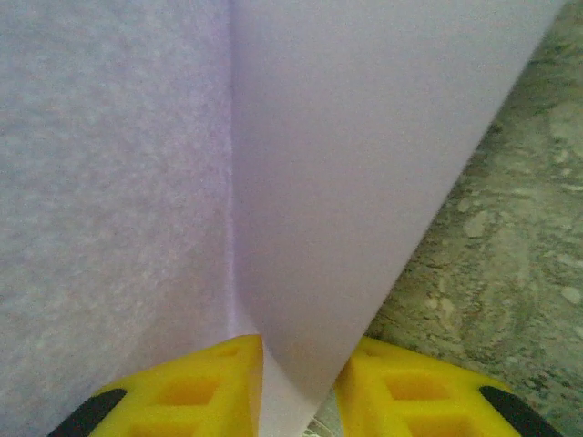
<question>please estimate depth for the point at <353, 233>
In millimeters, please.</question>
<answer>Approximately 73 mm.</answer>
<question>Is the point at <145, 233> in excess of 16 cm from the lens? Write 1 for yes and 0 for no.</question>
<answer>0</answer>
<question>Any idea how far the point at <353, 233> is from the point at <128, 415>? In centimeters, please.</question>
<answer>Approximately 5.0 cm.</answer>
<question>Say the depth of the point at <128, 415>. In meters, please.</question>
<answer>Approximately 0.056 m.</answer>
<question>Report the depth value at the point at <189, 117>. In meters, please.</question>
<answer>Approximately 0.075 m.</answer>
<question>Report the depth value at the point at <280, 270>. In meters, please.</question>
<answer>Approximately 0.089 m.</answer>
